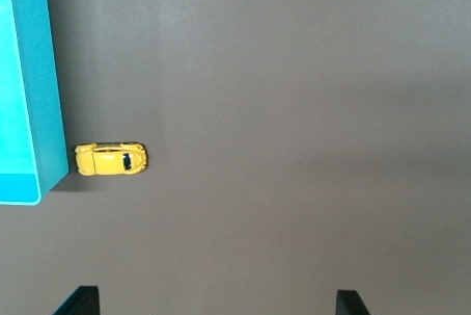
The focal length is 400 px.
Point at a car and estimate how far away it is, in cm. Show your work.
Location: (112, 158)
Opposite edges: (76, 160), (147, 158)
Apparent size = √((147 − 76)² + (160 − 158)²) = 71 px
Actual size ≈ 10.7 cm
Distance from the camera = focal length × actual size ÷ apparent size = 400 × 10.7 ÷ 71 = 60.3 cm
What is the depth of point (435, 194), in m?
0.60
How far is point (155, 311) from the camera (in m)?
0.69
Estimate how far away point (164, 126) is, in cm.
60.1
